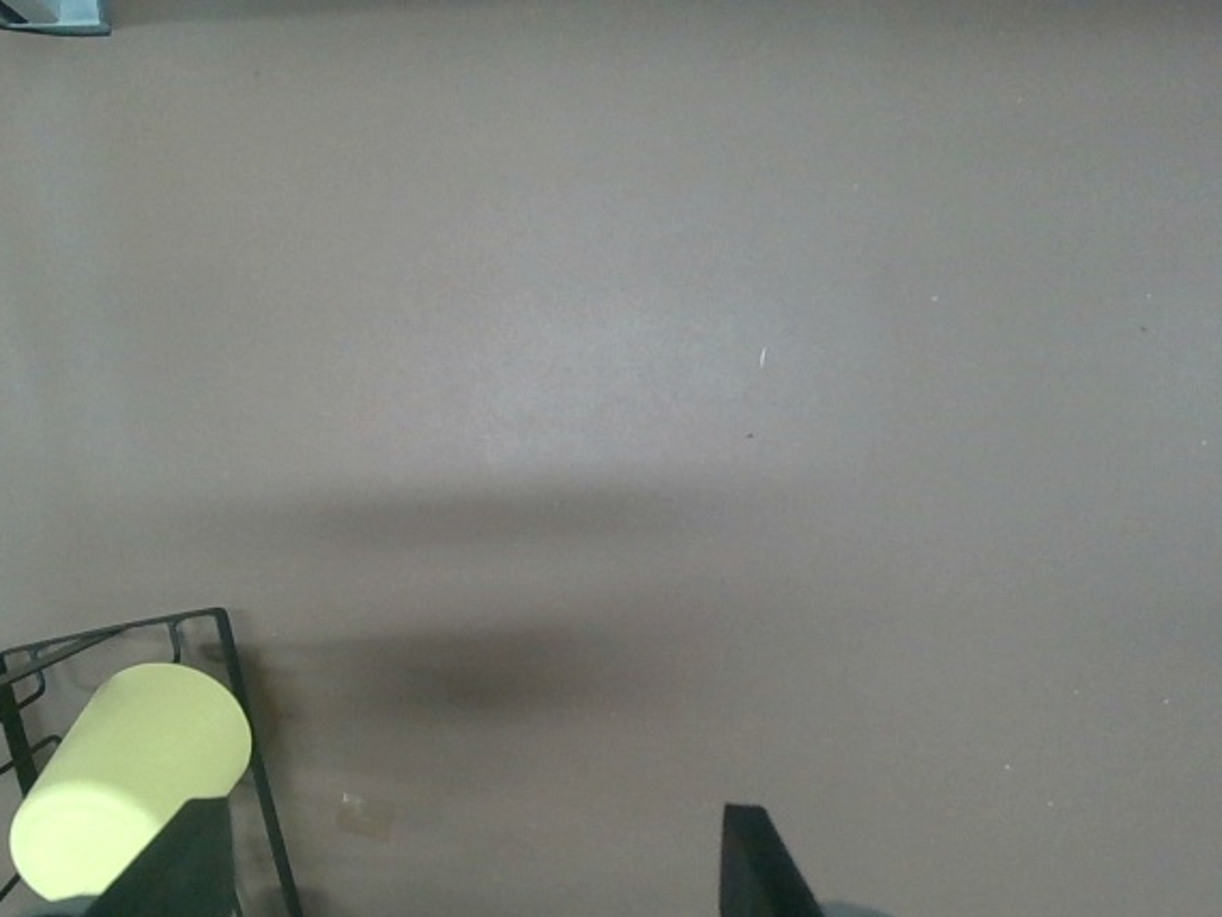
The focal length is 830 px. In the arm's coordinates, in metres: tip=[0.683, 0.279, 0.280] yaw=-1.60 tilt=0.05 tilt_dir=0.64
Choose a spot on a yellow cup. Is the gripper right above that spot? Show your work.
Yellow cup: at (129, 778)
Where the gripper would land: (532, 590)
Error right in the picture ~ -0.150 m
Error up in the picture ~ -0.048 m
Picture right, in the arm's axes = (cos(yaw), sin(yaw)) = (cos(-1.60), sin(-1.60)) = (-0.029, -1.000)
Picture up, in the arm's axes = (-sin(yaw), cos(yaw)) = (1.000, -0.029)
Move = error right * picture right + error up * picture up = -0.150 * (-0.029, -1.000) + (-0.048) * (1.000, -0.029) = (-0.044, 0.151) m
Goal = tip + move = (0.683, 0.279) + (-0.044, 0.151) = (0.639, 0.430) m
Length of the move = sqrt((-0.044)**2 + 0.151**2) = 0.157 m
Lined up (within 0.02 m)? 0.157 >= 0.02, so no
